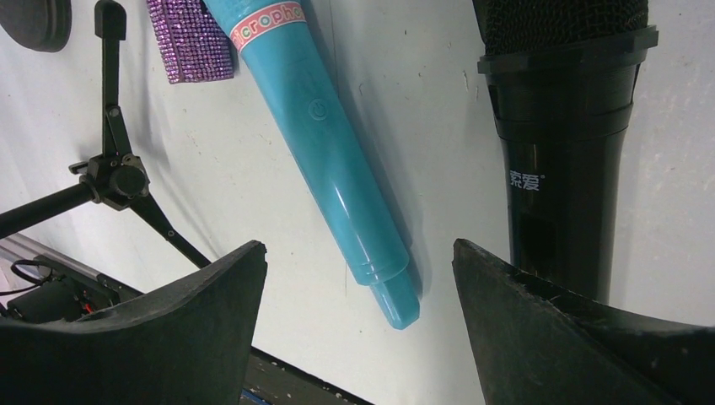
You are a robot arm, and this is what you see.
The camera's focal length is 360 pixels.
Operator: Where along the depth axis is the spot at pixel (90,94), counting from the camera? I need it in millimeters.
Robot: Looks like 311 mm.
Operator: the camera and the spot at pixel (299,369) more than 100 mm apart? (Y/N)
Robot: Y.
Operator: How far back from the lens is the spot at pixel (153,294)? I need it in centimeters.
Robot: I'd estimate 8.5 cm.
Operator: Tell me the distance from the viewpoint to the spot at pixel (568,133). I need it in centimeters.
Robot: I'd say 11.1 cm.
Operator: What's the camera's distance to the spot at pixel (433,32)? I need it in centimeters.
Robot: Its depth is about 16.0 cm.
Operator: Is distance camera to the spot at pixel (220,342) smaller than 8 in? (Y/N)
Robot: Y.
